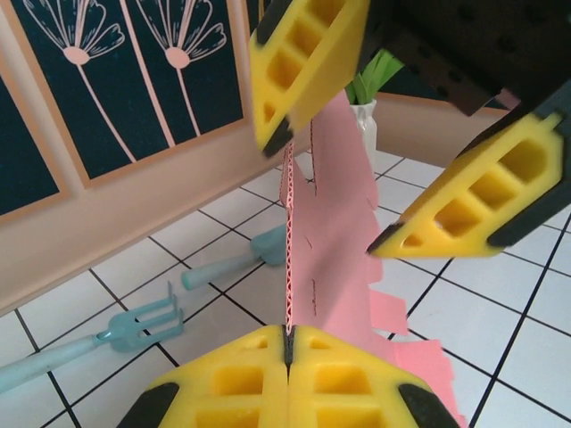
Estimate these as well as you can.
From where the picture was taken, pixel column 31, row 232 is about 48.7 cm away.
The picture puts pixel column 235, row 34 at a depth of 62.1 cm.
The distance from the camera to pixel column 410, row 326 is 39.9 cm.
Pixel column 159, row 60 is at a depth of 53.8 cm.
Along the camera's viewing axis, pixel column 507, row 137 is 9.6 cm out.
Out of pixel column 396, row 37 and pixel column 77, row 37, the one further from the camera is pixel column 77, row 37.
